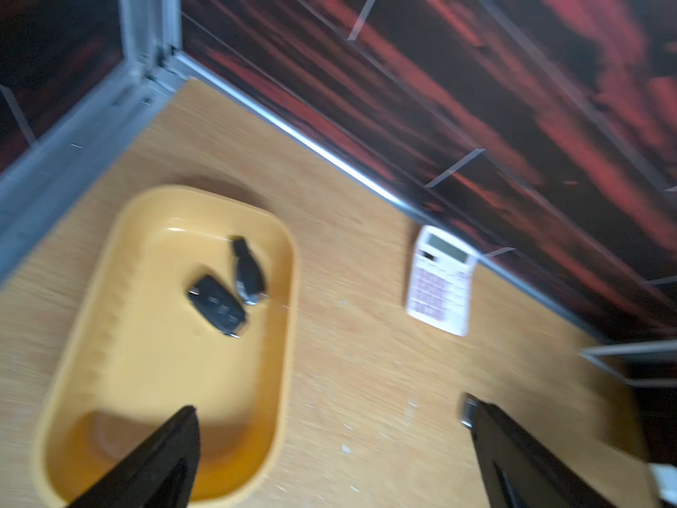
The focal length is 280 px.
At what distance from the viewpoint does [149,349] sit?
0.897 feet

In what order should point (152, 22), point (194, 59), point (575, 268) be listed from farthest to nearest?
point (575, 268) > point (194, 59) > point (152, 22)

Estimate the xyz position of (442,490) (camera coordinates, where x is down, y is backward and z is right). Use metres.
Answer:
(0.296, -0.379, 0.138)

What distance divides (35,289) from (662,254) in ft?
2.814

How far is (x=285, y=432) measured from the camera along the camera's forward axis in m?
0.312

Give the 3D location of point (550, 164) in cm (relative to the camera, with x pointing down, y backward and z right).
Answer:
(-12.1, -41.6, 30.4)

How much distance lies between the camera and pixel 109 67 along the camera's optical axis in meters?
0.376

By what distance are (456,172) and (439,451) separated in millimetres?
395

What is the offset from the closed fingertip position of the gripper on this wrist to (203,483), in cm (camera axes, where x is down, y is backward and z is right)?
(13.2, -14.3, -11.3)

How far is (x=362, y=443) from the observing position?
1.146 feet

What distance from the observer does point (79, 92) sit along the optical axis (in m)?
0.350

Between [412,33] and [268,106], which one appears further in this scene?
[268,106]

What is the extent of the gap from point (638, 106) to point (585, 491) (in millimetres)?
440

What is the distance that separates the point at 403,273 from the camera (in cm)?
47.9

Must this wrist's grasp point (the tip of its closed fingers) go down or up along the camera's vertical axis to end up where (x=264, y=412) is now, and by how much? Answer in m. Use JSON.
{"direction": "down", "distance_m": 0.096}

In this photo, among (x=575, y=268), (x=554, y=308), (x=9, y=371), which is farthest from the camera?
(x=554, y=308)

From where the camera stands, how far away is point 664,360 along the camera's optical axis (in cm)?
68.0

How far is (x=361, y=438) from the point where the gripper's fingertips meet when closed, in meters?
0.304

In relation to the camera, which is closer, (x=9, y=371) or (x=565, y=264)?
(x=9, y=371)

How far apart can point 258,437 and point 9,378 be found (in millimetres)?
209

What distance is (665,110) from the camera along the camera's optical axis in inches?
12.79

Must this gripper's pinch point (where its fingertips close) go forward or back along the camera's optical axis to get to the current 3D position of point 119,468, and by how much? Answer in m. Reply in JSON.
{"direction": "back", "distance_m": 0.028}

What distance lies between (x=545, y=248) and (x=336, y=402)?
489 millimetres

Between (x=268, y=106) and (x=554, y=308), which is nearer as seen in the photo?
(x=268, y=106)

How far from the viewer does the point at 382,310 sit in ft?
1.415

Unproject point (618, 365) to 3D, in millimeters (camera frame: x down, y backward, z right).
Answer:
(265, -729, 707)

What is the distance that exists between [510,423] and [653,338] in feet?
3.133
